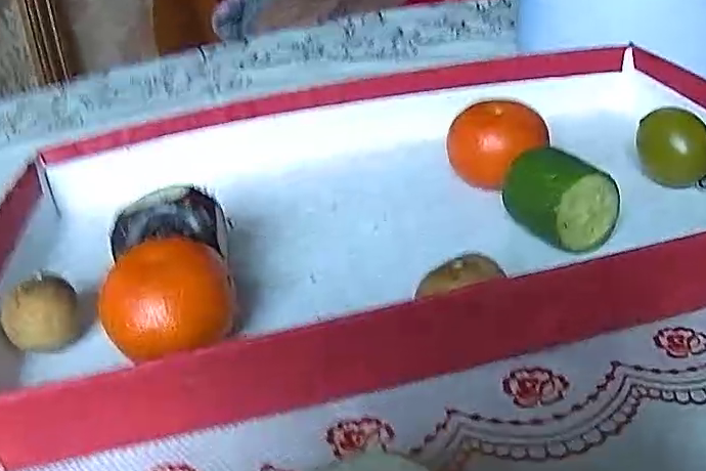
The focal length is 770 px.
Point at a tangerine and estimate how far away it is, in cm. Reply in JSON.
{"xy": [165, 296], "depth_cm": 22.1}
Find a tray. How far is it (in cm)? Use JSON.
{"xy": [342, 199], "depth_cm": 32.6}
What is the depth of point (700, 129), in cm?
29.0
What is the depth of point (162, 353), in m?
0.223
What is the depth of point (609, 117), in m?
0.374
